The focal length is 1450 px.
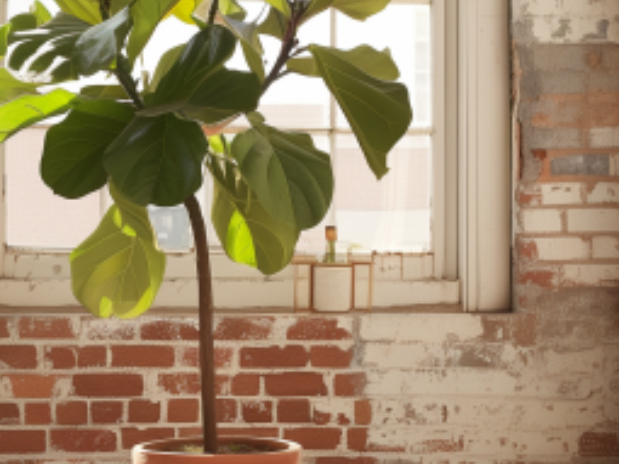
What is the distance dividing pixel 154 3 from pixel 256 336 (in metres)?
1.38

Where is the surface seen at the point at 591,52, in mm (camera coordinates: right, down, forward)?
(817, -531, 4420)

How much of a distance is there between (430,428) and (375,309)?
0.38 m

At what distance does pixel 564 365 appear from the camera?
14.4 ft

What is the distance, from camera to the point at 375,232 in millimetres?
4455

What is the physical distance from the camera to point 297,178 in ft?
9.81

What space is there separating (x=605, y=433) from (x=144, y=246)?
70.1 inches

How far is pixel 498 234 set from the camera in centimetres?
443

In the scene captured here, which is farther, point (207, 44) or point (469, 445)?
point (469, 445)

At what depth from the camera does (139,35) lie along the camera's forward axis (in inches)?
121

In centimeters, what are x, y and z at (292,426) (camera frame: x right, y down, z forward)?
(-5, 56, 424)

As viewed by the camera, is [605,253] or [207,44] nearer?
[207,44]

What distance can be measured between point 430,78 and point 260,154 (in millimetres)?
1566

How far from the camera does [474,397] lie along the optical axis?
171 inches

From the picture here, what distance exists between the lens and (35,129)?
13.9 feet

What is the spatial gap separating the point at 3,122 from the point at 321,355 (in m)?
1.42

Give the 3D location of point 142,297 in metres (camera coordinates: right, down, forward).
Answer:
(-0.37, 0.15, 3.24)

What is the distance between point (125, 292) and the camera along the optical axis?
3.23 m

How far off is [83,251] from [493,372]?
5.24 feet

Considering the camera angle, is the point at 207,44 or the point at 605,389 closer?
the point at 207,44

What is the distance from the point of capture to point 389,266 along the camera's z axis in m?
4.44
